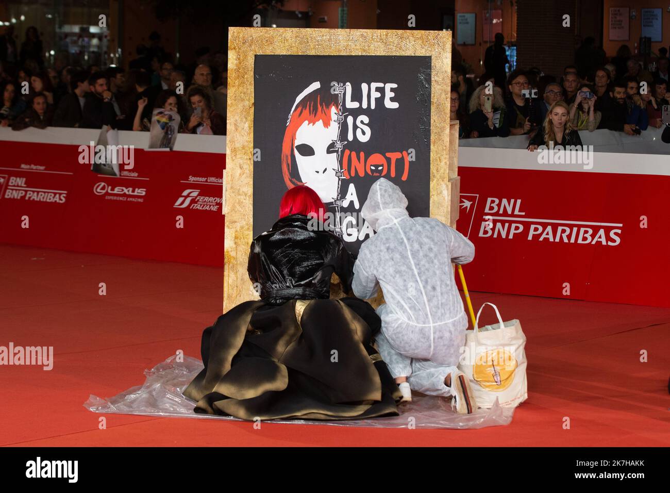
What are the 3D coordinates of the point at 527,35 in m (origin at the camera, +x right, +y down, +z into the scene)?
(3.21, -3.51, 16.53)

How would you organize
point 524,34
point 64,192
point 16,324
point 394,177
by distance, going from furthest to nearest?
point 524,34, point 64,192, point 16,324, point 394,177

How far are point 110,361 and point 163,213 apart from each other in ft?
14.8

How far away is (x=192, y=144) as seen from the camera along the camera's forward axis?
1110 cm

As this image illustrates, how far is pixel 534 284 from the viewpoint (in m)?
9.27

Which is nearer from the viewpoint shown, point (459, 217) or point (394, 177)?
point (394, 177)

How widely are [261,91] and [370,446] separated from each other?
8.28ft

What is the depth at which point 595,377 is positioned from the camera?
650cm

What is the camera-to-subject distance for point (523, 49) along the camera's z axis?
16562 mm

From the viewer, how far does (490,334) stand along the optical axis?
5660 mm

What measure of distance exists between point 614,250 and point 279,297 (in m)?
4.26

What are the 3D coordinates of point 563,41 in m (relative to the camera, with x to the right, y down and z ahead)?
(3.77, -3.39, 16.41)

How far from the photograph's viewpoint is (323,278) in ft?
18.9

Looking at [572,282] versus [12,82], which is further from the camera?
[12,82]

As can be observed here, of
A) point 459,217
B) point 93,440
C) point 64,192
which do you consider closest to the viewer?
point 93,440

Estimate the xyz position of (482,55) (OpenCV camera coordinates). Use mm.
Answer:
(2698, -3489, 18141)

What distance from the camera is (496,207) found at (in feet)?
31.3

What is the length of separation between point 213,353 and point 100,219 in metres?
6.30

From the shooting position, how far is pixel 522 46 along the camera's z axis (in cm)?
1656

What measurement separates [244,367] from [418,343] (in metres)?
1.00

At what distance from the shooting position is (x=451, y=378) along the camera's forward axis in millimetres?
5637

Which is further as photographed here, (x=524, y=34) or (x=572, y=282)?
(x=524, y=34)
